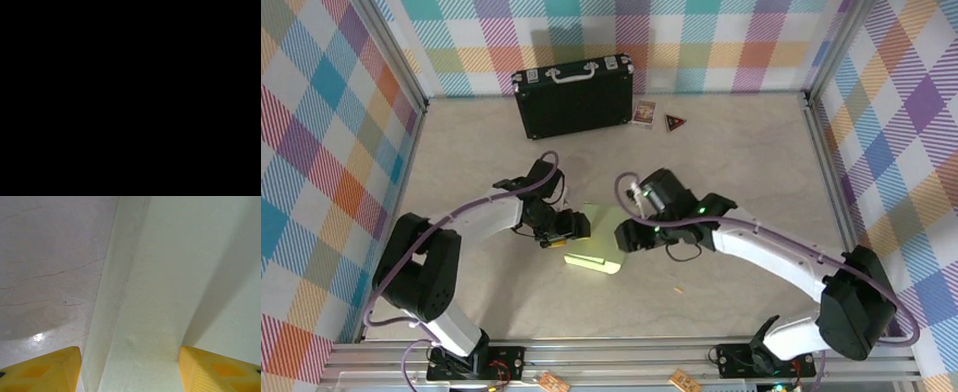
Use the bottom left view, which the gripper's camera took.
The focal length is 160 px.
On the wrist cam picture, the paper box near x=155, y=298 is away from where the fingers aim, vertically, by 3.7 cm up.
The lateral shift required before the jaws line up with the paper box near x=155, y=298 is 1.2 cm right.
